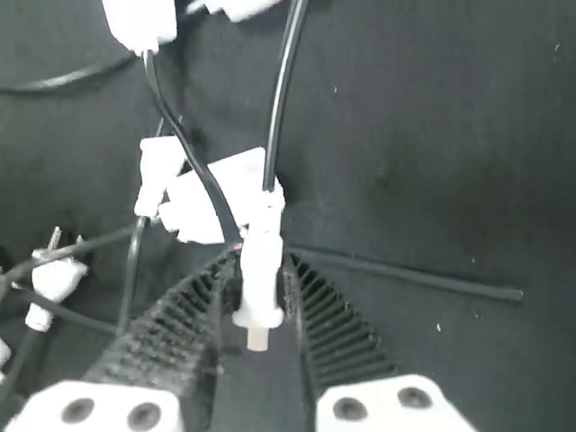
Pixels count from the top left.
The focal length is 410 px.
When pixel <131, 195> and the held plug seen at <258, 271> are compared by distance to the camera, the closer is the held plug seen at <258, 271>.
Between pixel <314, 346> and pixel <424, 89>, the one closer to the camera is pixel <314, 346>.
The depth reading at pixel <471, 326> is 20.2 cm.
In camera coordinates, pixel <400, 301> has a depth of 20.4 cm.
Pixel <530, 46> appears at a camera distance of 19.7 cm.
